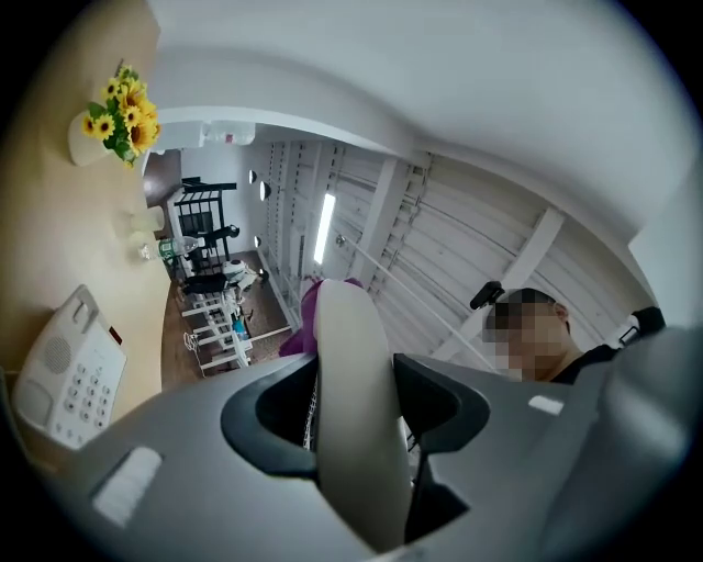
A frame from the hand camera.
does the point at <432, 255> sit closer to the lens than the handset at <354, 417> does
Nope
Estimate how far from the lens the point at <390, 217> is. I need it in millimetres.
~2096 mm
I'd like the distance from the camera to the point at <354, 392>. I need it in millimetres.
~75 mm
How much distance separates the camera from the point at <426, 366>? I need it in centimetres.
~7.3 cm
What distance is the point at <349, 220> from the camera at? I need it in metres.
~2.945 m
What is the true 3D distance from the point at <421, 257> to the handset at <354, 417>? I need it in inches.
~86.2 in
